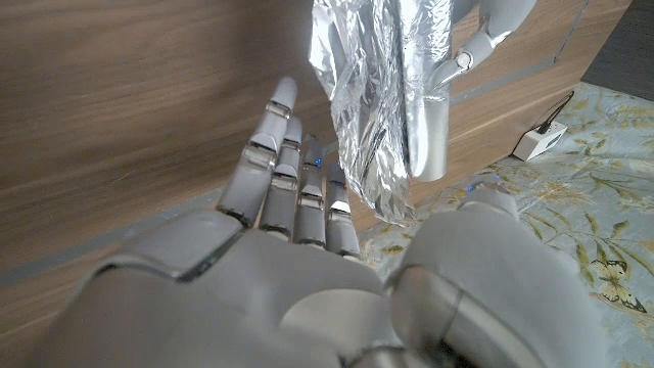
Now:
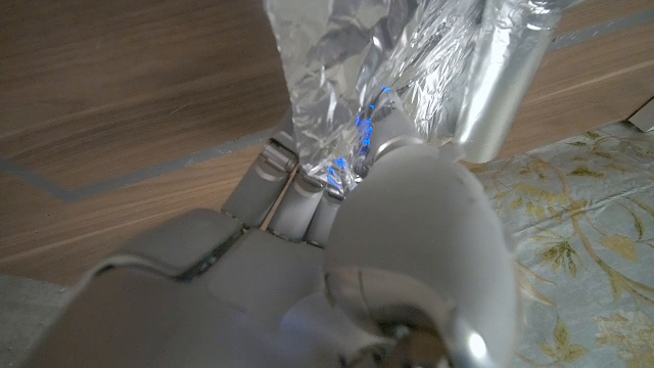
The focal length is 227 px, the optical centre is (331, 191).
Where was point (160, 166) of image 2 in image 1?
[96, 239]
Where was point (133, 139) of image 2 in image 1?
[64, 214]
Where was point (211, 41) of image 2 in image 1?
[158, 116]
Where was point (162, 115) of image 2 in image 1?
[103, 185]
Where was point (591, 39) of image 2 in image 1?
[465, 100]
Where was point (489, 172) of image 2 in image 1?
[425, 206]
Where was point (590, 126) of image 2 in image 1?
[489, 160]
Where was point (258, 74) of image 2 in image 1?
[204, 140]
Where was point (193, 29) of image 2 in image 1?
[140, 107]
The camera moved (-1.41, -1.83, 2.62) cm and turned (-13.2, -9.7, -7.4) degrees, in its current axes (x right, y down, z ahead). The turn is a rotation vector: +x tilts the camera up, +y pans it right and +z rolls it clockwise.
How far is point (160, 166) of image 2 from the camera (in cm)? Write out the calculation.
In image 1: (96, 239)
Lens distortion: small
With the camera's turn undone = (96, 239) rotated by (13.2, 9.7, 7.4) degrees = (165, 159)
Shift in y = 159 - 166 = -7 px, too small to triangulate
Depth ≈ 30.0 cm
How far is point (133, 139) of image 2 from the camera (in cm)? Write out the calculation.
In image 1: (64, 214)
Lens distortion: small
With the camera's turn undone = (64, 214) rotated by (13.2, 9.7, 7.4) degrees = (140, 134)
Shift in x = 140 - 133 = 7 px, too small to triangulate
Depth ≈ 26.3 cm
